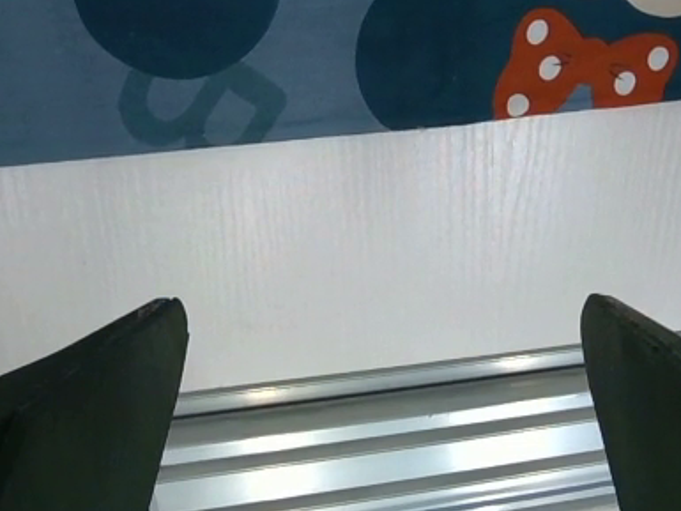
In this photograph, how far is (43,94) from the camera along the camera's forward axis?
0.255 meters

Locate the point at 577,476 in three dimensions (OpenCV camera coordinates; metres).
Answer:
(0.130, 0.121, 0.375)

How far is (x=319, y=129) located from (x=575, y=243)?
132mm

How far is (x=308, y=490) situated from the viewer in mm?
353

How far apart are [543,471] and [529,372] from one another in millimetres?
65

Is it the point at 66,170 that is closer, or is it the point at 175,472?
the point at 66,170

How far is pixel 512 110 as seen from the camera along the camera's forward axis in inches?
11.06

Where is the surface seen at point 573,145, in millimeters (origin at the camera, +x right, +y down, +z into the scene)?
(102, -48, 294)

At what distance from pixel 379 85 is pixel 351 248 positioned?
0.234 feet

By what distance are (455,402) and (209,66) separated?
0.198 m

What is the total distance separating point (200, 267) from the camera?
29.4 cm

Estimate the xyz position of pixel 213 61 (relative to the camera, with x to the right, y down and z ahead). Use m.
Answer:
(-0.047, -0.073, 0.257)

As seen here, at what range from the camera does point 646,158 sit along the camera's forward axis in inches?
11.85

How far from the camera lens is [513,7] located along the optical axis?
26.3 cm

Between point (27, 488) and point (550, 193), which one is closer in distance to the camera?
point (27, 488)

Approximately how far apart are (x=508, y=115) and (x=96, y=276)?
0.599 ft

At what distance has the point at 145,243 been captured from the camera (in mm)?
286

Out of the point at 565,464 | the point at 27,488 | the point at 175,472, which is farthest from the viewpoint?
the point at 565,464

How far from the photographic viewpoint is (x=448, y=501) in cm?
36.9

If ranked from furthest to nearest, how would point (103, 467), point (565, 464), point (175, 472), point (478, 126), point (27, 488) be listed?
point (565, 464) → point (175, 472) → point (478, 126) → point (103, 467) → point (27, 488)

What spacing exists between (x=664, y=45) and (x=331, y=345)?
0.638ft

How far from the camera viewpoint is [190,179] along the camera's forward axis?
277 millimetres
